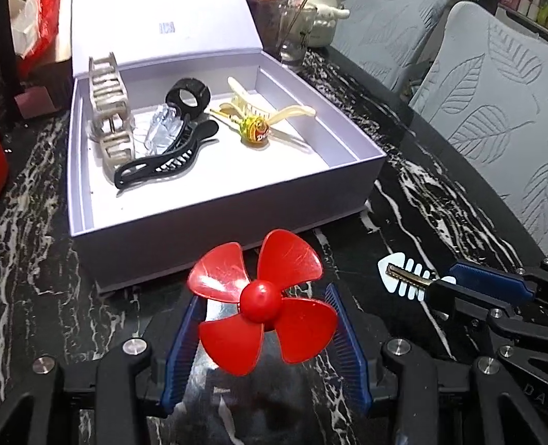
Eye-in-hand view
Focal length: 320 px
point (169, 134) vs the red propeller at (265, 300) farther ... Point (169, 134).
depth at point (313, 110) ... 11 inches.
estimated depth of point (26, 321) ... 6 inches.
